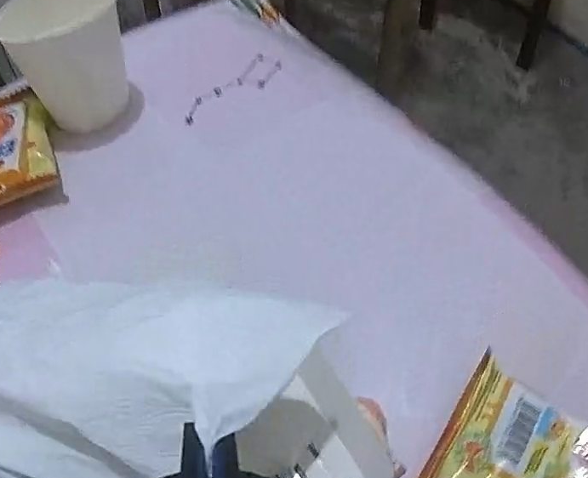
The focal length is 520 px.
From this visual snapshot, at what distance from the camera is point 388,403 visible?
8.11 inches

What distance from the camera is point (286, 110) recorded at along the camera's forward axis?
1.016 feet

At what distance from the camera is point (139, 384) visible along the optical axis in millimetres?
147

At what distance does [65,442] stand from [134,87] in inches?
9.55

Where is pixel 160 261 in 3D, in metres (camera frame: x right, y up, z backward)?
(-0.064, -0.010, -0.245)

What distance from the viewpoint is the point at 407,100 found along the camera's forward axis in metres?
1.022

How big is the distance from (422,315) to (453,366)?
2.7 centimetres

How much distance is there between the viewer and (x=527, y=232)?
267 mm

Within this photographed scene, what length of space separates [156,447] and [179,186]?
0.160m

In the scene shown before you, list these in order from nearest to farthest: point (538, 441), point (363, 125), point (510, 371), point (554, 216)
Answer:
point (538, 441), point (510, 371), point (363, 125), point (554, 216)

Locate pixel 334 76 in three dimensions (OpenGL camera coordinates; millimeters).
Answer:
(30, 110, -342)

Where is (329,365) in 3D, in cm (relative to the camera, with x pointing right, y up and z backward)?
(1.6, -5.2, -21.5)

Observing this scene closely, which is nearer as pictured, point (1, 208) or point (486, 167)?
point (1, 208)

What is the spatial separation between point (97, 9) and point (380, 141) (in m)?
0.170

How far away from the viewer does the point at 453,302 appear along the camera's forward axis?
23.6 cm

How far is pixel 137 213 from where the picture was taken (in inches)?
10.32

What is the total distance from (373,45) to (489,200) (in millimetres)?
953

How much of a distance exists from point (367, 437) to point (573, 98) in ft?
3.866

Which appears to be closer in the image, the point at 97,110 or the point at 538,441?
the point at 538,441

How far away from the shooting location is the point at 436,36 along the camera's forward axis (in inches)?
46.20

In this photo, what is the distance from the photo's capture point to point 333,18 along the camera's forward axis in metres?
1.195

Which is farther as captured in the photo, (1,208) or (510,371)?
(1,208)

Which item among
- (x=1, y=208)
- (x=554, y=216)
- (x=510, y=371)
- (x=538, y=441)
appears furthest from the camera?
(x=554, y=216)
